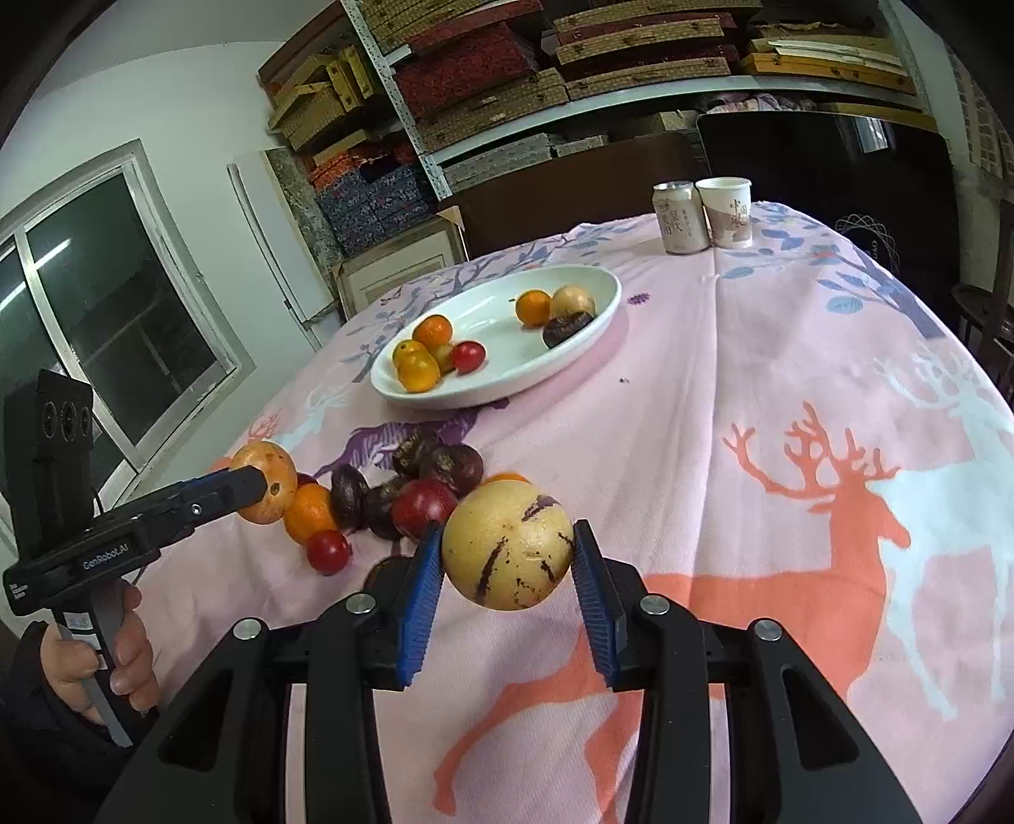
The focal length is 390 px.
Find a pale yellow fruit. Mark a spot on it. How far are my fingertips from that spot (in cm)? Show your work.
Where the fingertips would meet: at (512, 539), depth ≈ 12.9 cm
Pale yellow fruit: at (508, 539), depth ≈ 10.3 cm
Ahead = object depth - fingertip depth = 10.3 - 12.9 = -2.6 cm
Right of the fingertips ≈ -0.1 cm
Down from the fingertips ≈ -0.8 cm
Straight-line distance = sqrt(ahead^2 + right^2 + down^2) = sqrt((-2.6)^2 + (-0.1)^2 + (-0.8)^2) = 2.7 cm
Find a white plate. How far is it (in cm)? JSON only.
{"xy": [480, 313], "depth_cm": 45.4}
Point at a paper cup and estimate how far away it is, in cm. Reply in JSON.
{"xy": [723, 196], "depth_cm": 34.1}
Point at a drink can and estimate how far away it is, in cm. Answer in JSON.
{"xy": [677, 201], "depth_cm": 37.7}
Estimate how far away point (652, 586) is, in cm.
15.0
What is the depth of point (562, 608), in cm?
15.9
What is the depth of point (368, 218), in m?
1.41
